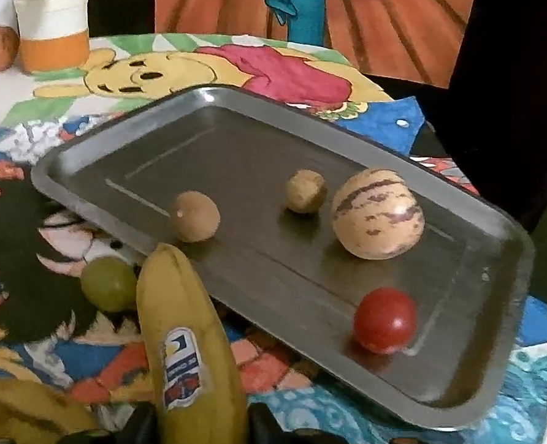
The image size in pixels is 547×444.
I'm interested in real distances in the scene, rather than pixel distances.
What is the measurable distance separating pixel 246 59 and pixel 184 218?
33.9 cm

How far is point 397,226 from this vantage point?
0.746 feet

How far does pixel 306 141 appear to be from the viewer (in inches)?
14.07

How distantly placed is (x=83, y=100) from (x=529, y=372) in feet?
1.347

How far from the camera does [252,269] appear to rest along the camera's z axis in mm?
238

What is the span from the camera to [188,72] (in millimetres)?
467

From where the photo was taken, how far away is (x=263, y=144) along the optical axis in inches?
13.56

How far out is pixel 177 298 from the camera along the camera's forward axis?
0.510 feet

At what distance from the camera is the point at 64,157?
0.944ft

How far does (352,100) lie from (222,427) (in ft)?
1.259

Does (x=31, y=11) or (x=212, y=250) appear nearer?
(x=212, y=250)

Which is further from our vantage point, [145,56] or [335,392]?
[145,56]

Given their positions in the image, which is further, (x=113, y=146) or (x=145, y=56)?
(x=145, y=56)

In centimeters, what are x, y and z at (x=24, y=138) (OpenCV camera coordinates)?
(-19.5, -7.5, 32.5)

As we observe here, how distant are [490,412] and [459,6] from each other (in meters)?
0.847

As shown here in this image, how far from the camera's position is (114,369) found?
6.83 inches

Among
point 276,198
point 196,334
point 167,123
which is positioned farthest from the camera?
point 167,123

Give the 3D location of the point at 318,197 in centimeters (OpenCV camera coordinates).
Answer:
(2.7, -1.5, 27.4)

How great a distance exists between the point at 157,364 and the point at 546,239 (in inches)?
35.34

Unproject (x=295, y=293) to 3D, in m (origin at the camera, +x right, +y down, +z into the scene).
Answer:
(0.011, 0.036, 0.228)

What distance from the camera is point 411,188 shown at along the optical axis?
0.327 m

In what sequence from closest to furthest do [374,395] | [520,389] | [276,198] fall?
[374,395], [520,389], [276,198]

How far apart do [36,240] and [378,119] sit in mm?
297
